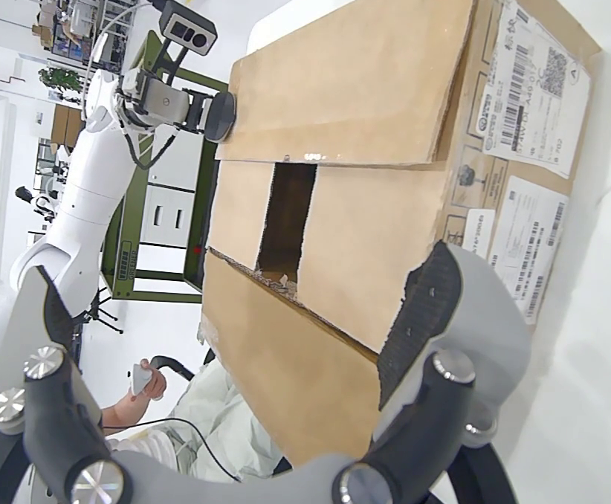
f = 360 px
Please estimate how far point (3, 7) lies from point (31, 94). I need it in centimeters.
about 136.2 centimetres
From the camera's viewpoint, is point (583, 404) closer in than point (31, 94)? Reply YES or NO.
YES
Find which of point (50, 33) and point (479, 328) lies farther from the camera.
point (50, 33)
